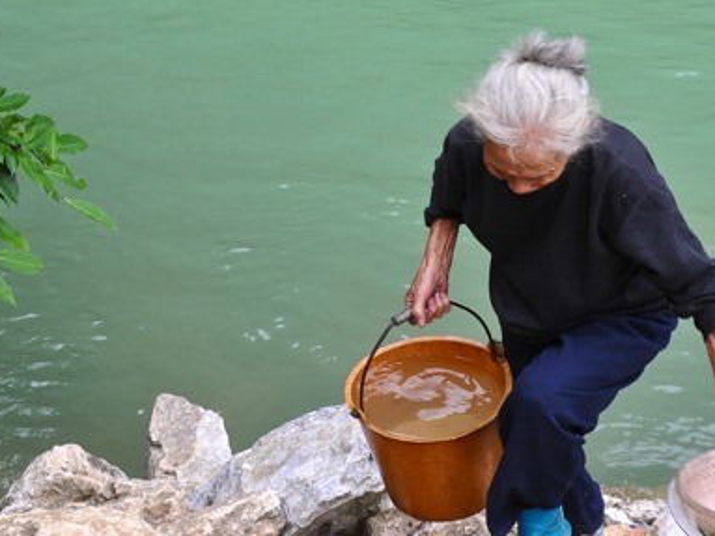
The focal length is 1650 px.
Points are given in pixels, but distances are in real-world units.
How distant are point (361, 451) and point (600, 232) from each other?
1126 mm

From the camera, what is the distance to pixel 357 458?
4.55 metres

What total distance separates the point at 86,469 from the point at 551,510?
1652 mm

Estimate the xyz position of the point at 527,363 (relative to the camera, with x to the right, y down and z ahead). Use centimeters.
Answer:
(41, 23, 408)

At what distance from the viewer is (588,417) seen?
12.7 ft

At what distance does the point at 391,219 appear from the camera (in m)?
7.05

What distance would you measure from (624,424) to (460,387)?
1.64m

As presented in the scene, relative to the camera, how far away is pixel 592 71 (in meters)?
8.22

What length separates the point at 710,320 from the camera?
3703mm

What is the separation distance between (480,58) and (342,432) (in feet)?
13.6

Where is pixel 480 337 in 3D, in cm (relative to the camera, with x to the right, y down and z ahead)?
(47, 26, 643)

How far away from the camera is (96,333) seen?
648cm

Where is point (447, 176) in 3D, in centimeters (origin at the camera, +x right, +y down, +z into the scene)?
(21, -22, 400)

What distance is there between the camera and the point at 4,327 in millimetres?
6552

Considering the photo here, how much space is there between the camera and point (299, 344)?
6335 mm

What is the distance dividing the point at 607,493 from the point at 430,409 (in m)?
1.24

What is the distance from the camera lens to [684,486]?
3.96 m
